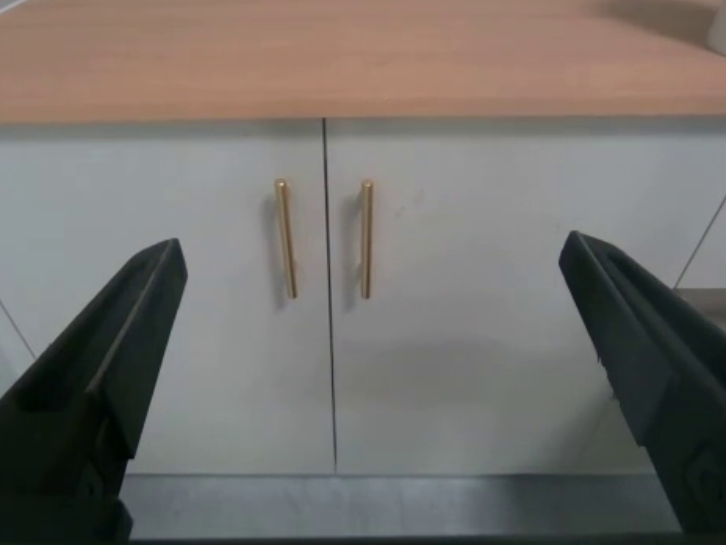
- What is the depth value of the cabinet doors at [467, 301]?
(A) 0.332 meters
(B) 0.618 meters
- B
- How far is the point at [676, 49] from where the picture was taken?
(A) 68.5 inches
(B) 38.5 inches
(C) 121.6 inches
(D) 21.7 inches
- D
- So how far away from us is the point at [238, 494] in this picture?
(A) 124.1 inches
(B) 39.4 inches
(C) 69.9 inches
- B
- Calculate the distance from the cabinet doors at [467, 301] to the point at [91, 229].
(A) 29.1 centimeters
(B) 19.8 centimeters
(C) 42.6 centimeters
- C
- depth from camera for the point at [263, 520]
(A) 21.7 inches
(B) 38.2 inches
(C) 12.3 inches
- B
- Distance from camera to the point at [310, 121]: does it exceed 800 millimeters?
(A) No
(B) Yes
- A
